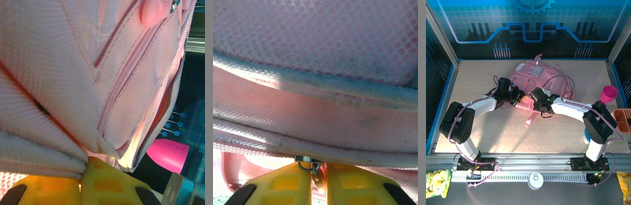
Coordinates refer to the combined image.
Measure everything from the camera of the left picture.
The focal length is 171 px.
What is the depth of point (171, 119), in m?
0.663
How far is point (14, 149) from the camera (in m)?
0.051
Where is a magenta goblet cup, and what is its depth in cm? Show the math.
Pixel: (168, 155)
Endpoints: (162, 166), (171, 140)
Apparent size = sqrt((171 - 162)**2 + (166 - 140)**2) = 28 px
Actual size ~ 7.8 cm
Distance = focal length * actual size / apparent size = 171 * 7.8 / 28 = 47.6 cm
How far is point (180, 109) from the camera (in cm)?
65.4
